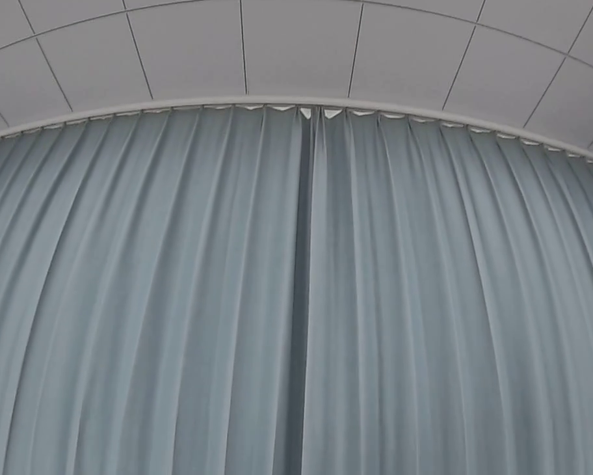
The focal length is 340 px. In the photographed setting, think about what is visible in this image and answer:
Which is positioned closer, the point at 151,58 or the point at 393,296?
the point at 393,296

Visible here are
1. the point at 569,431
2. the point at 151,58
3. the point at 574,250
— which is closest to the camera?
the point at 569,431

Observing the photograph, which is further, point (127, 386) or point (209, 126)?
point (209, 126)

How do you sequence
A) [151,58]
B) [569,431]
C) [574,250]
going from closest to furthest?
[569,431] → [574,250] → [151,58]

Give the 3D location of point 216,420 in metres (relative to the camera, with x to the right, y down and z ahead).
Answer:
(-0.282, 0.618, 1.039)

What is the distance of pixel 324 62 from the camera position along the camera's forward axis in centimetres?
193.3

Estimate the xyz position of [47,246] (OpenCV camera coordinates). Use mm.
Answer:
(-1216, -19, 1462)

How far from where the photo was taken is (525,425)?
1.068 meters

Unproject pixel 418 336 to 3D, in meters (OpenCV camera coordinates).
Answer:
(0.490, 0.376, 1.269)

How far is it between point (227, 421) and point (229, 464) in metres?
0.150

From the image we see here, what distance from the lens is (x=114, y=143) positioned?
189.9 cm

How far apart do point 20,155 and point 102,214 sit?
1.024 meters

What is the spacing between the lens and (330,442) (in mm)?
1025

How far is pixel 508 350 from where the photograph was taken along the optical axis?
49.38 inches

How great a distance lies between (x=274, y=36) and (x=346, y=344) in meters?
1.647

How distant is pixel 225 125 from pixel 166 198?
0.614 metres

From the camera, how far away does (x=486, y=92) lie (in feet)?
6.454

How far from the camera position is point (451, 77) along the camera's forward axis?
192.7 cm

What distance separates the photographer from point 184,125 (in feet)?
6.516

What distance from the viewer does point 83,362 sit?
3.746ft

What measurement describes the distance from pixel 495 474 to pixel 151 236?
5.716 ft

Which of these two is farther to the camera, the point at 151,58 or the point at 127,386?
the point at 151,58

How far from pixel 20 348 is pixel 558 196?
296.3cm
